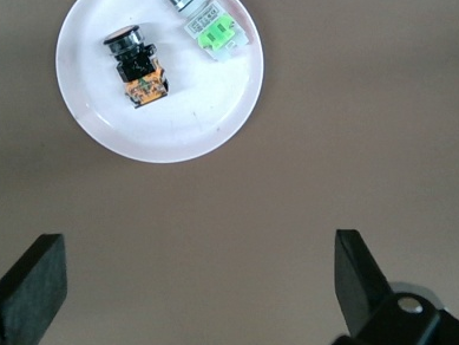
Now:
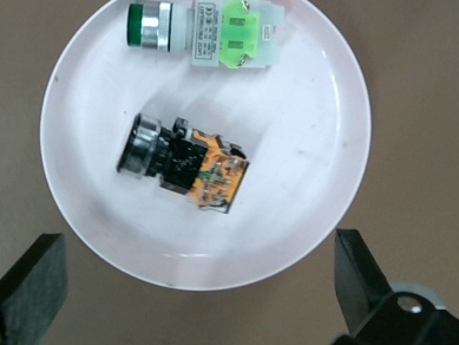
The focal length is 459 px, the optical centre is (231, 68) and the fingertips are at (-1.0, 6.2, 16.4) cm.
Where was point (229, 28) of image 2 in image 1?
[215, 28]
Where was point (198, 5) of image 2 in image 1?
[211, 4]
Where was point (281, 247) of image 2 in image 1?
[143, 149]
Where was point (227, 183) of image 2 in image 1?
[148, 94]
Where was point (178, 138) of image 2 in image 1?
[146, 54]
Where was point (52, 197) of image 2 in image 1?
[61, 26]
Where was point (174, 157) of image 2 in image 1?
[136, 60]
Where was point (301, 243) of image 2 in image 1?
[154, 155]
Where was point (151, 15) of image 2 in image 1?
out of view
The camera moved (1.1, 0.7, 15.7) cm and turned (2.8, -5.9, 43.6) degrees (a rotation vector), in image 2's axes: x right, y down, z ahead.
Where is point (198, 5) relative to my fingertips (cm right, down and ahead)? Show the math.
In image 1: (211, 4)
Lens distortion: small
With the camera's turn undone = (211, 4) rotated by (-2.8, 5.9, -43.6) degrees = (224, 39)
Parallax in y = 39 - 5 = 34 px
Pixels from centre = 39 - 68 = -29 px
Depth = (focal length * move down - pixels from centre * move ahead) / parallax = (459 * 0.7 - (-29) * 15.7) / 34 = (321.3 - (-455.3)) / 34 = 776.6 / 34 = 22.8 cm
Right of the camera = (x - centre x) * depth / focal length = (198 - 231) * 22.8 / 459 = -1.6 cm
Down from the camera = (y - centre y) * depth / focal length = (5 - 68) * 22.8 / 459 = -3.1 cm
From the fingertips = (right, down, depth) - fingertips = (-1.6, -3.1, 22.8) - (-1.0, 6.2, 16.4) = (-0.6, -9.3, 6.4) cm
If I closed now, would that point be between the fingertips? no
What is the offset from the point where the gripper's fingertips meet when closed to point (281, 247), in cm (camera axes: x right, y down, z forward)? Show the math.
In image 1: (143, 149)
Lens distortion: small
With the camera's turn undone = (143, 149) rotated by (-2.8, 5.9, -43.6) degrees = (274, 191)
Parallax in y = 191 - 247 = -56 px
Pixels from centre = 191 - 68 = 123 px
Depth = (focal length * move down - pixels from centre * move ahead) / parallax = (459 * 0.7 - 123 * 15.7) / (-56) = (321.3 - 1931.1) / (-56) = -1609.8 / (-56) = 28.7 cm
Right of the camera = (x - centre x) * depth / focal length = (281 - 231) * 28.7 / 459 = 3.1 cm
Down from the camera = (y - centre y) * depth / focal length = (247 - 68) * 28.7 / 459 = 11.2 cm
From the fingertips = (right, down, depth) - fingertips = (3.1, 11.2, 28.7) - (-1.0, 6.2, 16.4) = (4.1, 5.0, 12.3) cm
If I closed now, would that point be between the fingertips? no
